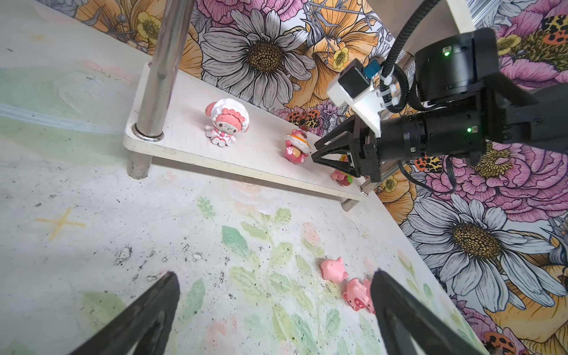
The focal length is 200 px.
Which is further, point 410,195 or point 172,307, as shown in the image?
point 410,195

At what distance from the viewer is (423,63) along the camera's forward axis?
0.234 m

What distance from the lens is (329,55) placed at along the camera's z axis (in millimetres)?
639

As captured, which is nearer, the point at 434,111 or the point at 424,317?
the point at 424,317

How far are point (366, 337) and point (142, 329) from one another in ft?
1.112

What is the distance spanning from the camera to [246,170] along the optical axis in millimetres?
290

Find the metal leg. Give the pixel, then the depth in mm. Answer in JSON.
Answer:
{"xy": [160, 70], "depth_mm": 179}

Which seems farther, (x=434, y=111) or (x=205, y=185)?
(x=205, y=185)

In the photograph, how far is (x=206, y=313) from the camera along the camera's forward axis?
0.202 metres

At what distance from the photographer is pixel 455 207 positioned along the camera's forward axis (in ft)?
2.081

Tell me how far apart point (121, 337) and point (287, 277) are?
0.826 feet

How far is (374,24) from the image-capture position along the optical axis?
61.6cm

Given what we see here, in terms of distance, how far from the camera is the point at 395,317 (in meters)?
0.081

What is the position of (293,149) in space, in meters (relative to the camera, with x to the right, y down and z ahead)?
(0.029, -0.035, 0.352)

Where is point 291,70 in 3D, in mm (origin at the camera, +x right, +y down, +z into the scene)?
(46, -300, 638)

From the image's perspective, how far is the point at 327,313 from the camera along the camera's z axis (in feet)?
0.930

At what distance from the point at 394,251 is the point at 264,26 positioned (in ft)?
2.165

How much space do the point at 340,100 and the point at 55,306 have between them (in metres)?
0.322
